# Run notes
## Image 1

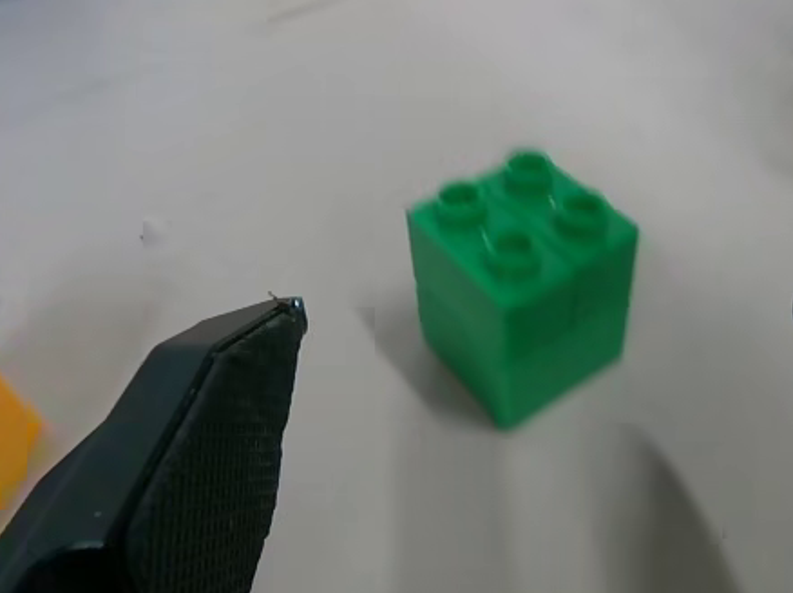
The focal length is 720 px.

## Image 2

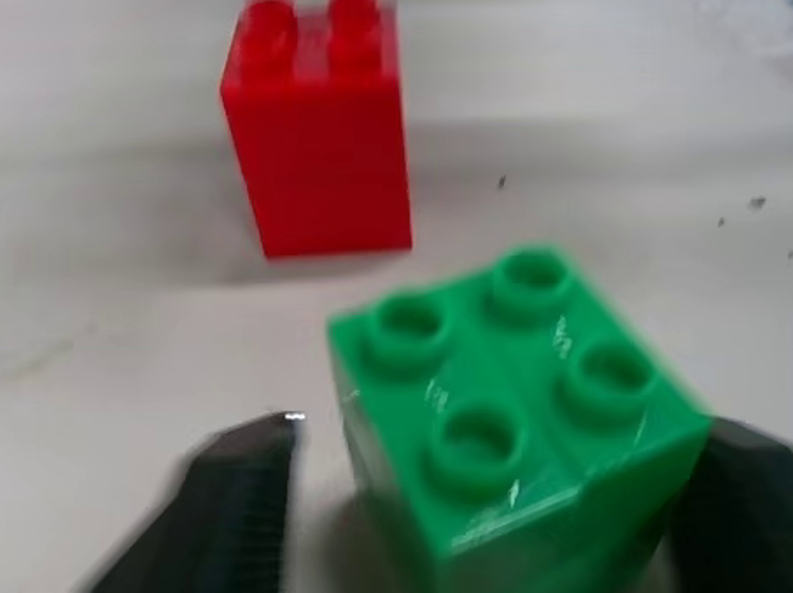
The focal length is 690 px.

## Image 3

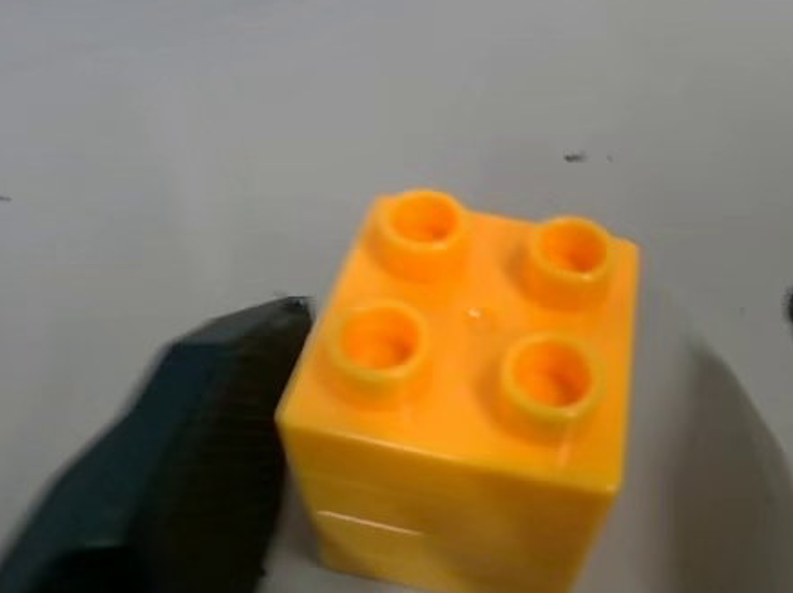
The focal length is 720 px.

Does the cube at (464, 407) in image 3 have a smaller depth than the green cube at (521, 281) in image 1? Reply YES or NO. YES.
